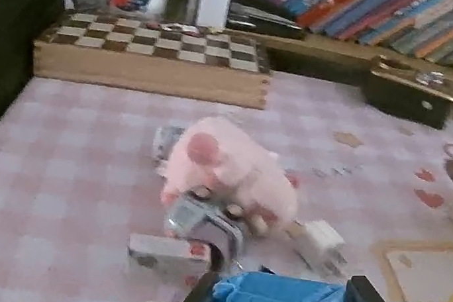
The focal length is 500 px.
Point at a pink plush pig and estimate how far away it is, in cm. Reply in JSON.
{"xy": [214, 155], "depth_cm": 35.9}
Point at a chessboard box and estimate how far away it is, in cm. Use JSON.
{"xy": [133, 53], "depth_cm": 54.9}
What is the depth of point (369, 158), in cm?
57.0
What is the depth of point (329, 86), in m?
0.732
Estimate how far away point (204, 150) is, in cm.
35.7
